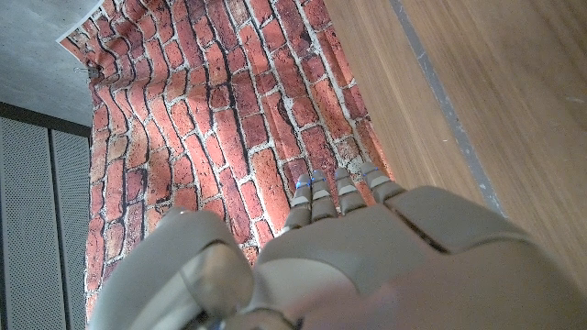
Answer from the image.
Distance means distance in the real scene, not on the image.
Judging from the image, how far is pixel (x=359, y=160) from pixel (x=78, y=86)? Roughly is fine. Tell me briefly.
~1475 millimeters
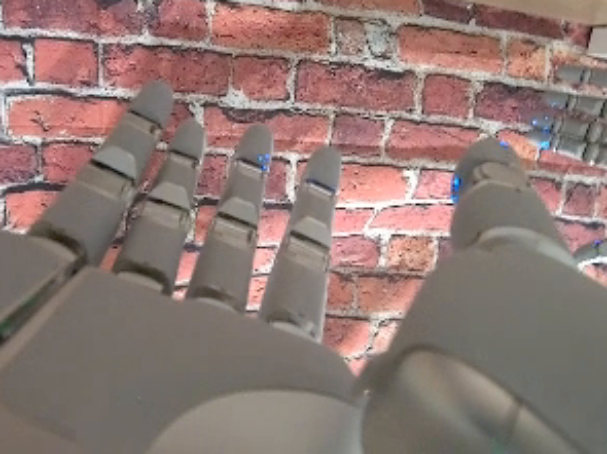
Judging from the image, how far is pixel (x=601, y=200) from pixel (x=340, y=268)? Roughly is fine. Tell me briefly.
~510 millimeters
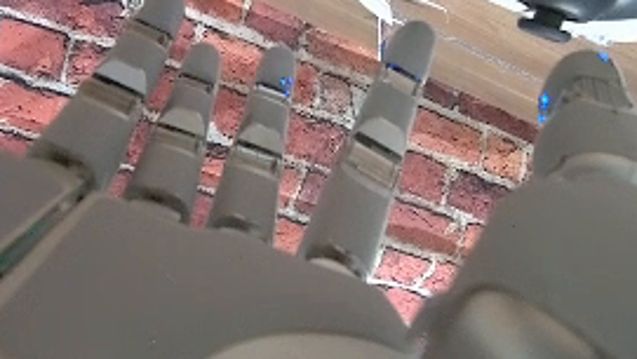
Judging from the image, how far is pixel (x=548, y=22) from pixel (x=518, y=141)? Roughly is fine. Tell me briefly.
~781 millimeters
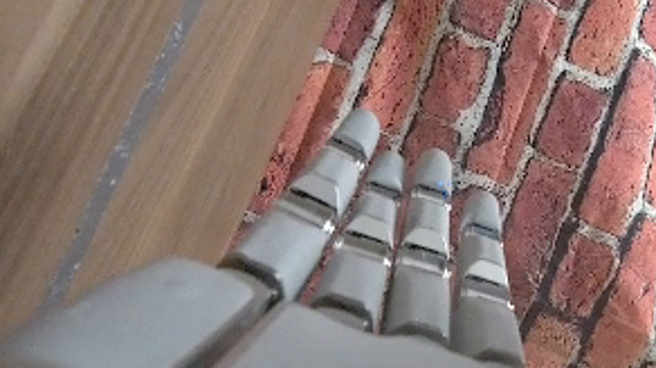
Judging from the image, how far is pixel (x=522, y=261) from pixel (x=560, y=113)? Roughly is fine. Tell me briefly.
~158 millimeters
